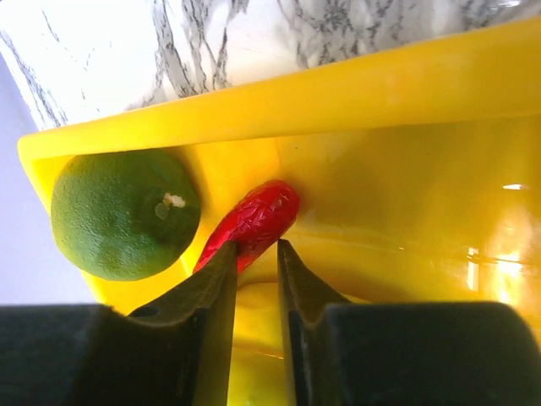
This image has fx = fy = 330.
What's the spacing between the jaw tips and the long red toy pepper near (267, 211)?
a) 2.1 cm
b) 1.0 cm
c) 4.7 cm
a) 2.1 cm
